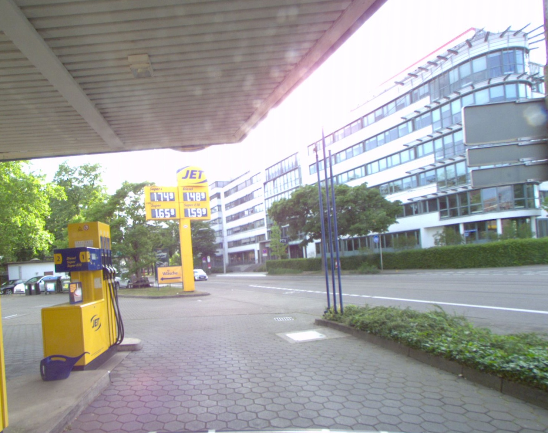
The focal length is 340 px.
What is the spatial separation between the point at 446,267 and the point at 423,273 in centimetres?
333

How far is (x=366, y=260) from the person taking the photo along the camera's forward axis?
36580mm

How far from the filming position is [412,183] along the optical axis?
4395 centimetres

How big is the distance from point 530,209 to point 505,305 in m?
28.6

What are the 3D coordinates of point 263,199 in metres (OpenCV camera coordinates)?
(-2.71, -3.27, 68.77)

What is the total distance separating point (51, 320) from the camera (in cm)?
402

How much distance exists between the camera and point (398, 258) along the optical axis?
110ft

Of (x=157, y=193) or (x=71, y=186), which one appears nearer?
(x=157, y=193)

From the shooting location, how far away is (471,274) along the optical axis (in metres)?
24.6

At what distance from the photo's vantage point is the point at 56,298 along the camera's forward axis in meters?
20.5

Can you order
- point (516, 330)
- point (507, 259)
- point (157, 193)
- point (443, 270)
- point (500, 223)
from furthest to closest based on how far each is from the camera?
point (500, 223)
point (443, 270)
point (507, 259)
point (157, 193)
point (516, 330)

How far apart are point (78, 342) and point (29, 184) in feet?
118

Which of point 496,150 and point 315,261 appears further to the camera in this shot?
point 315,261

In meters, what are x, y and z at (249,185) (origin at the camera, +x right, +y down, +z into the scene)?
(-5.87, -6.35, 73.57)

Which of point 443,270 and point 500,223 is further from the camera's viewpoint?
point 500,223

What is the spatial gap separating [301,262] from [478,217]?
1890 centimetres

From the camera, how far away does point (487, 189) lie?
23.8ft

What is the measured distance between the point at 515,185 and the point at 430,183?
35385 millimetres

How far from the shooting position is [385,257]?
114ft

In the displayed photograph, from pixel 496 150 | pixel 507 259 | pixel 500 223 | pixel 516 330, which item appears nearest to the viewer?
pixel 496 150

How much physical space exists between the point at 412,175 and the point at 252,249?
3773 centimetres

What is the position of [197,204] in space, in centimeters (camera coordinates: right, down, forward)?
(-493, -77, 2086)

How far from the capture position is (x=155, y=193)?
64.4ft
